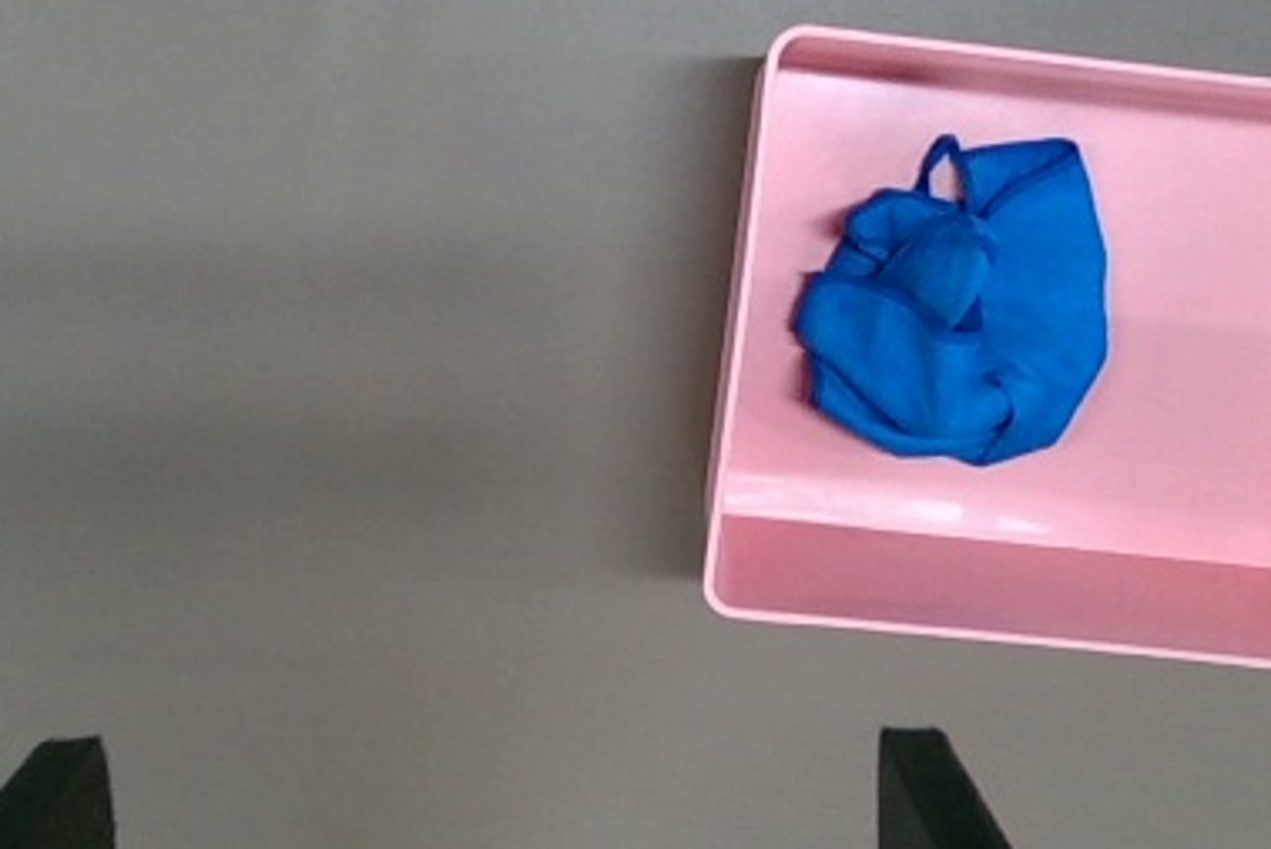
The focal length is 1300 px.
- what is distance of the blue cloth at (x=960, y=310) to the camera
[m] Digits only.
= 0.569
